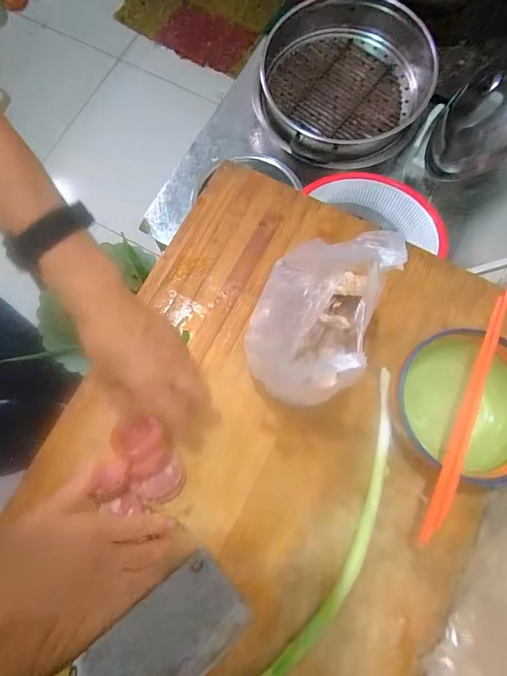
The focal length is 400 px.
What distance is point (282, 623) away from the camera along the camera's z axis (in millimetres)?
404

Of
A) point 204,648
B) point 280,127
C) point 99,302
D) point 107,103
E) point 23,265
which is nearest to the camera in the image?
point 23,265

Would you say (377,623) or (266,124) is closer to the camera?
(377,623)

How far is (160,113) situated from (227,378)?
135.5 cm

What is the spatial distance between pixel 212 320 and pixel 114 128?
1.421 m

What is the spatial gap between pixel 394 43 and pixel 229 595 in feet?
3.361

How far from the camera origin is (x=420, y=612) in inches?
16.41

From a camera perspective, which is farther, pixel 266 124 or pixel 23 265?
pixel 266 124

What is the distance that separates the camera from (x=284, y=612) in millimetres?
406

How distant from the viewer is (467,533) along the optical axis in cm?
44.1

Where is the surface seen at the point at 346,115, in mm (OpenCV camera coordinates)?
(189, -474, 824)

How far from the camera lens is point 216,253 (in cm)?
46.8

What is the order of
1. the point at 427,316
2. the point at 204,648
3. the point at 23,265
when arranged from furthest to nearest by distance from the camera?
the point at 427,316, the point at 204,648, the point at 23,265

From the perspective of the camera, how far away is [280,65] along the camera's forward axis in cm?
82.5

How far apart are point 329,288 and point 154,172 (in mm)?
1455

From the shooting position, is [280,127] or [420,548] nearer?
[420,548]

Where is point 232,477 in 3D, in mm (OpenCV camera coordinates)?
(-26, 142, 430)

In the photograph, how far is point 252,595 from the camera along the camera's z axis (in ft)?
1.340

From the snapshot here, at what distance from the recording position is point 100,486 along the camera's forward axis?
1.294ft

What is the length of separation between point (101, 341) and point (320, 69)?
0.824 meters

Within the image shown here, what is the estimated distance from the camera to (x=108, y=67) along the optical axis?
133.7 cm

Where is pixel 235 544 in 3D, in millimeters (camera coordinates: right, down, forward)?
(-22, 206, 420)

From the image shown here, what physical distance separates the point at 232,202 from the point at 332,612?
1.459 ft
